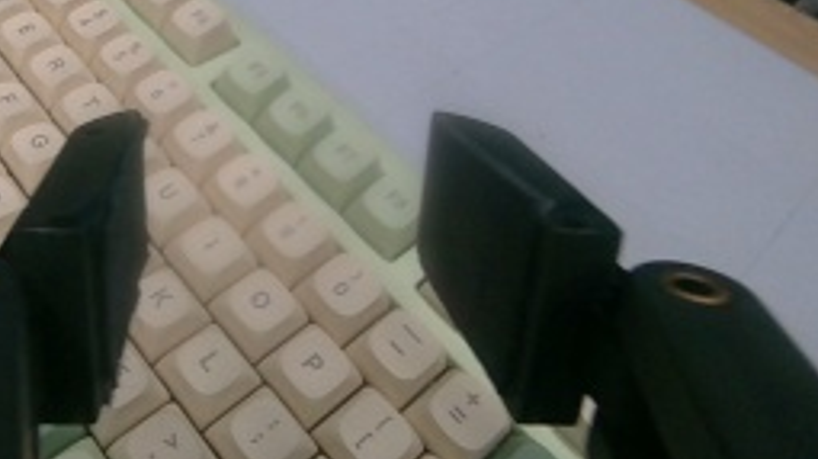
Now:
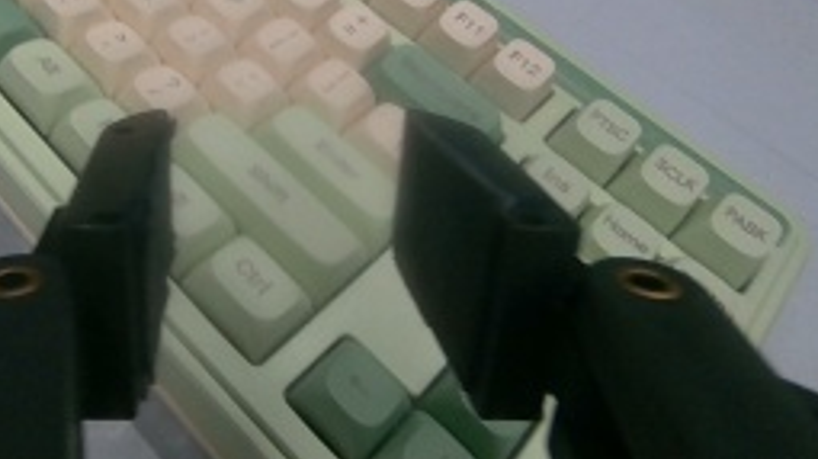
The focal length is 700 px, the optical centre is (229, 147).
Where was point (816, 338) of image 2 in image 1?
out of view
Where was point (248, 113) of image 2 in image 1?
out of view
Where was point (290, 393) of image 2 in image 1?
out of view
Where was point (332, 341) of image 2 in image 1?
out of view
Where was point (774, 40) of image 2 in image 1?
out of view
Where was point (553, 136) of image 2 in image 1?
out of view
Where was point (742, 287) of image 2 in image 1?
out of view
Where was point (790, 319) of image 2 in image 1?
out of view
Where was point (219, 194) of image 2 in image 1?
out of view
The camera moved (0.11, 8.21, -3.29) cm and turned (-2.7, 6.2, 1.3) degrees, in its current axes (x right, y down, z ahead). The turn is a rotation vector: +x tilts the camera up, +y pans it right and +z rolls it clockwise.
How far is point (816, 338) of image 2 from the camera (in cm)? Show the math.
Match in image 1: out of view, so can't triangulate
Depth by eye ≈ 20.2 cm
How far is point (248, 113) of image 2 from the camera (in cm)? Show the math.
Match in image 1: out of view, so can't triangulate
Depth by eye ≈ 17.0 cm
